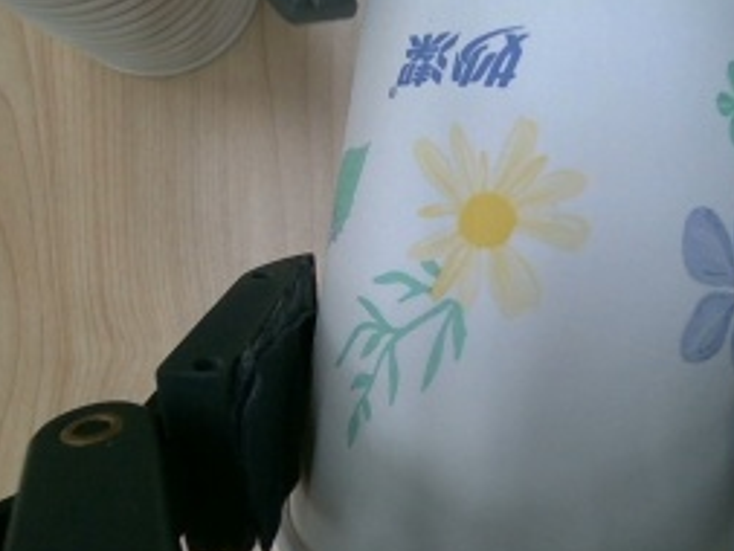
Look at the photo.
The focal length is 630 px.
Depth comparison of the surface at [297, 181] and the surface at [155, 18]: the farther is the surface at [297, 181].
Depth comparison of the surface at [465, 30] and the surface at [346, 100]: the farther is the surface at [346, 100].
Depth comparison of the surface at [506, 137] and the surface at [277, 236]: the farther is the surface at [277, 236].
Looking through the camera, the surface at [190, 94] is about 22.5 cm away.
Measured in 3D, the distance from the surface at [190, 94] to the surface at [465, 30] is 17.4 cm.
